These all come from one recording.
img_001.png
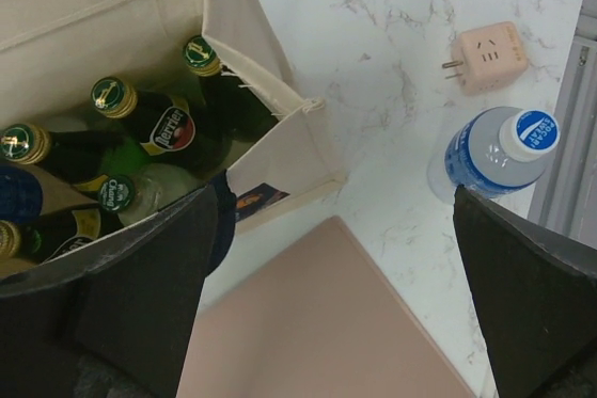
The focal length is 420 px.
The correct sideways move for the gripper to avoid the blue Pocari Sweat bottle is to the left.
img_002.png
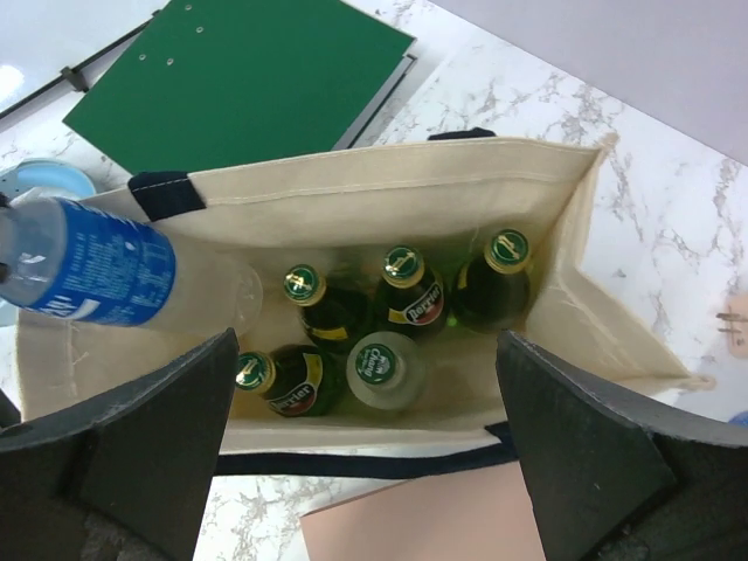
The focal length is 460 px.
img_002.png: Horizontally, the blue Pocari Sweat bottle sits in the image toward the left.
